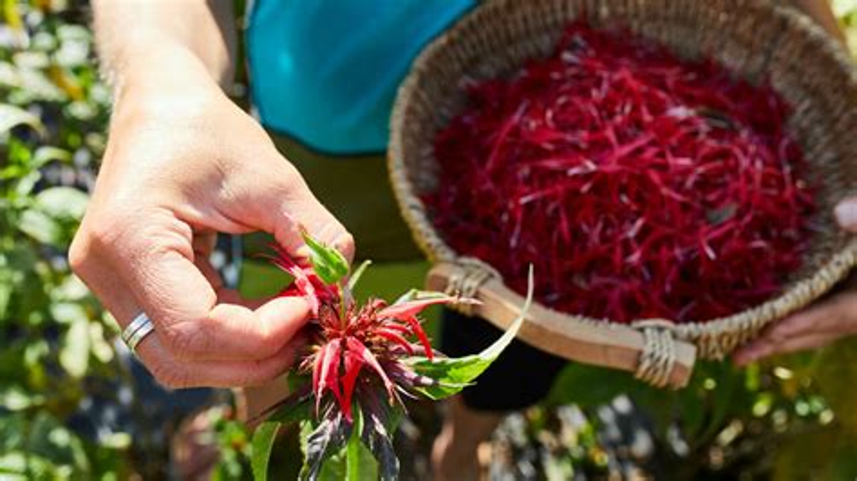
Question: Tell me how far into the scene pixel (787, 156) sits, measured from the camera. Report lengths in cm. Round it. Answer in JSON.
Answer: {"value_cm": 96}

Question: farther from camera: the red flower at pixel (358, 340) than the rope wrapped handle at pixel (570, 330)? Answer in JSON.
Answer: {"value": false}

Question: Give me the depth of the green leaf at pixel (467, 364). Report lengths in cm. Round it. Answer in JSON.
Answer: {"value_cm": 57}

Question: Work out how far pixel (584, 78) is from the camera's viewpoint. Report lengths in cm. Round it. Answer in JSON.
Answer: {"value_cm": 96}

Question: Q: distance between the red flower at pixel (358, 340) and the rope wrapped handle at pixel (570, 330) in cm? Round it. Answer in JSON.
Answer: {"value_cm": 22}

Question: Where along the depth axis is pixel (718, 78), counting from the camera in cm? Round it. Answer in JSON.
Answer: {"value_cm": 98}

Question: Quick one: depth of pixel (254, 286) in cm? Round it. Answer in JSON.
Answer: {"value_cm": 99}

